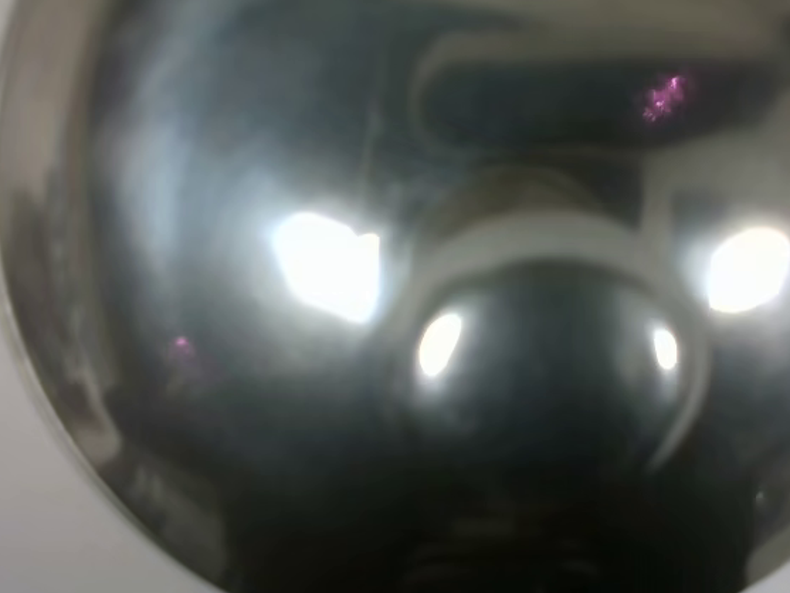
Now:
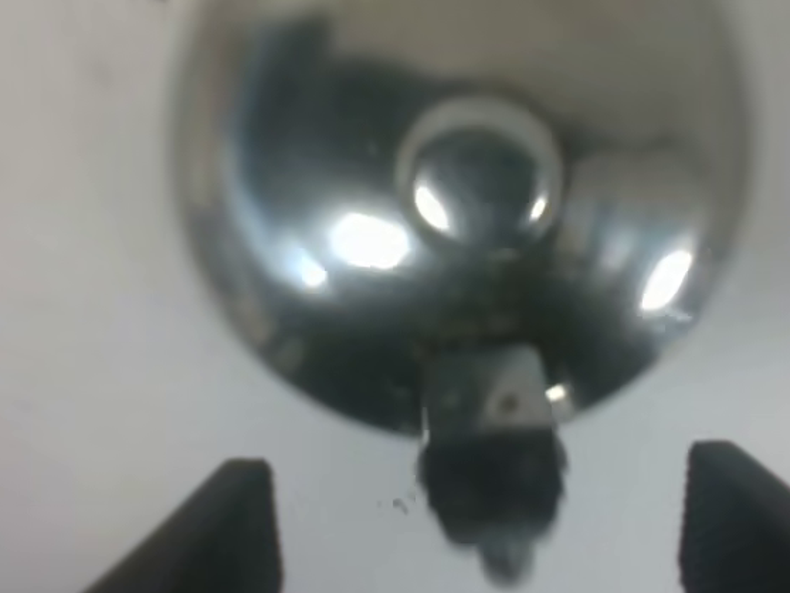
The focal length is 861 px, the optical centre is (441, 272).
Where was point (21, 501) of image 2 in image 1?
out of view
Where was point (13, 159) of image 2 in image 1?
out of view
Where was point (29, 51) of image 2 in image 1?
out of view
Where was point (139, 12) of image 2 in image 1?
out of view
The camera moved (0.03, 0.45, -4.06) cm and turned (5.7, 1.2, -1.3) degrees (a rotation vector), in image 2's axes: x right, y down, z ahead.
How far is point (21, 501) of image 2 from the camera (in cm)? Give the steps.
Same point in image 1: out of view, so can't triangulate
Estimated depth ≈ 21.0 cm
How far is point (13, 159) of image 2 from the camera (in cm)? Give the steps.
Same point in image 1: out of view, so can't triangulate
Estimated depth ≈ 19.6 cm
